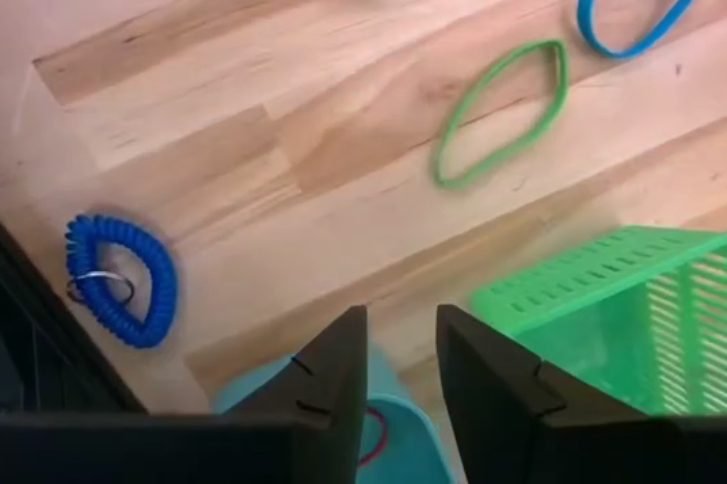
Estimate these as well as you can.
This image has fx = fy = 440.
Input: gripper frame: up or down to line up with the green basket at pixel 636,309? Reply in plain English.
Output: In gripper coordinates, the vertical direction toward the green basket at pixel 636,309 is down.
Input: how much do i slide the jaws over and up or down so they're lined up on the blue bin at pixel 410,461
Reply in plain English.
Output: 1.5 cm to the right and 14.0 cm down should do it.
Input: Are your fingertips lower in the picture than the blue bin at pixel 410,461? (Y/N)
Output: N.
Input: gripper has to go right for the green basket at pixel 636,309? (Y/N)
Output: Y
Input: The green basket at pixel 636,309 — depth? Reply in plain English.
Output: Around 23.6 cm.
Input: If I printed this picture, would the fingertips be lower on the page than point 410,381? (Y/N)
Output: N.
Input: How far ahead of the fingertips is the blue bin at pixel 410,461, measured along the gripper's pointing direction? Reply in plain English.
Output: 9.0 cm or so.
